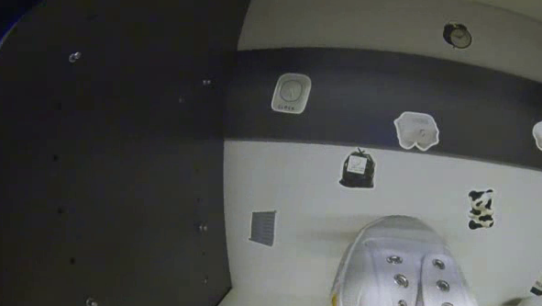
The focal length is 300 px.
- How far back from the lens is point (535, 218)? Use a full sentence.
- Measured from the camera, point (535, 218) is 22.5 cm away.
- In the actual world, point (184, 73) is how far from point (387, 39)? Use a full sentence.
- A string stretched from point (184, 73) to point (387, 39) would measure 18.4 cm.
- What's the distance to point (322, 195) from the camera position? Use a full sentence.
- From the viewpoint of this photo, point (322, 195) is 29.3 cm away.
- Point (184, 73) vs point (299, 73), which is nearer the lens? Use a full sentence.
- Of the two, point (184, 73) and point (299, 73), the one nearest the camera is point (184, 73).
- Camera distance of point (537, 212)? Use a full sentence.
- The depth of point (537, 212) is 22.4 cm.
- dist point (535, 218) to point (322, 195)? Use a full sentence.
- The segment joining point (535, 218) and point (322, 195) has a length of 25.4 cm.
